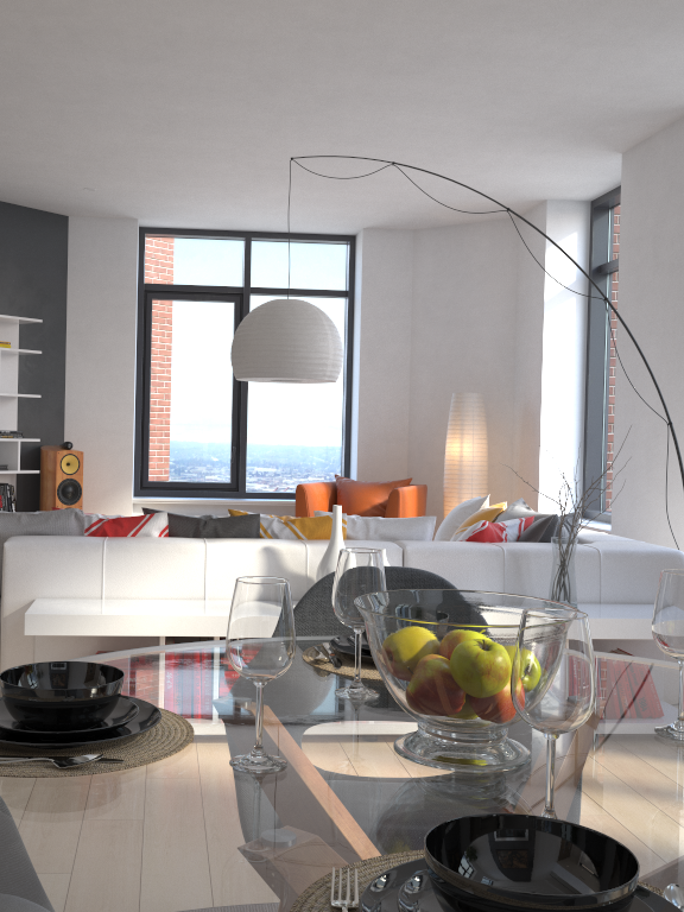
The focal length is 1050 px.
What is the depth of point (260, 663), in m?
1.210
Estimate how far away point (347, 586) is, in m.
1.567
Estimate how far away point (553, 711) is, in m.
1.015
